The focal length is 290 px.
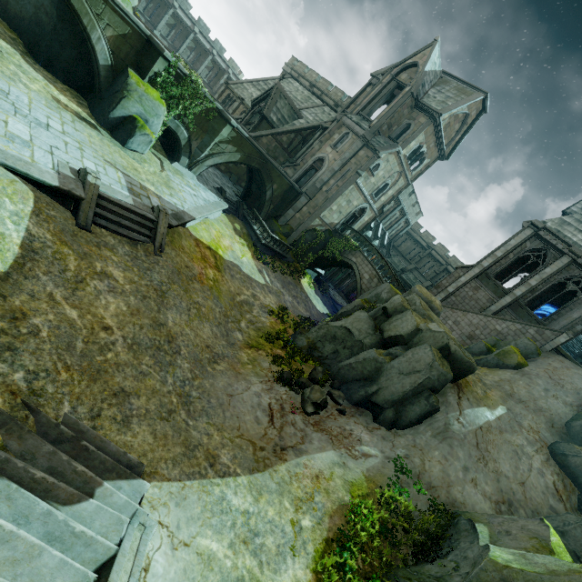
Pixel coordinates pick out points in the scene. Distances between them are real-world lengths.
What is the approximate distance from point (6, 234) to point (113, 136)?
10665 mm

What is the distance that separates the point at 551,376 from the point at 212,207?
23637mm

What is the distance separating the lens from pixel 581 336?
31.8 metres

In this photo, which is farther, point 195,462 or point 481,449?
point 481,449

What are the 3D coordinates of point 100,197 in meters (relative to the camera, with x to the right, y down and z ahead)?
(-7.29, -3.57, 11.14)

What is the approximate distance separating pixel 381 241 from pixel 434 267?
10.4 metres

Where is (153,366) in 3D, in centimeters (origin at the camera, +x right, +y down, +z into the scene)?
(-424, 231, 895)

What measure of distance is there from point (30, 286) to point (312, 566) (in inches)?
394

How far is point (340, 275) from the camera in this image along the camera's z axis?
143ft

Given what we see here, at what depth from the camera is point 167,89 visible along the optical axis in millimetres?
16781

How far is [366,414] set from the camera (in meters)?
12.5

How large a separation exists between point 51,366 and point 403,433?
11939 mm

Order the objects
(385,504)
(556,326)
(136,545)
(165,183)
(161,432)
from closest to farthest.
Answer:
(136,545), (161,432), (385,504), (165,183), (556,326)

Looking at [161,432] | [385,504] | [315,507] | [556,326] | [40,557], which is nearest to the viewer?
[40,557]

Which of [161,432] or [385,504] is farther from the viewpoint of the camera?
[385,504]

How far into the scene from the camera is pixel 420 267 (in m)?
46.3

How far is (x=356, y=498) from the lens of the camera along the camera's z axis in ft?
30.1

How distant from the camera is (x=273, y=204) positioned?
2762 centimetres

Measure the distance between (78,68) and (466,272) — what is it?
30372 mm

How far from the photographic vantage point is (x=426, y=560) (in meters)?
8.23

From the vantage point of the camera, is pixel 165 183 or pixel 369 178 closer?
pixel 165 183

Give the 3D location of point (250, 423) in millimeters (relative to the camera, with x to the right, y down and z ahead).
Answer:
(-1396, 4565, 10039)

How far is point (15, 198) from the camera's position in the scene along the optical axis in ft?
27.0
